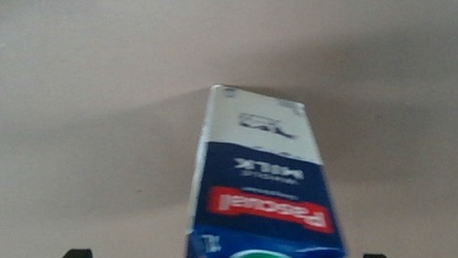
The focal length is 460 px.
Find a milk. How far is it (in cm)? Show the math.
Pixel: (259, 202)
Opposite edges: (190, 226), (343, 244)
Apparent size = √((343 − 190)² + (244 − 226)²) = 154 px
Actual size ≈ 6.7 cm
Distance from the camera = focal length × actual size ÷ apparent size = 460 × 6.7 ÷ 154 = 20.0 cm
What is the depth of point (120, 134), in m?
0.38
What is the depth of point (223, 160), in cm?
24.5
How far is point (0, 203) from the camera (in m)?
0.40
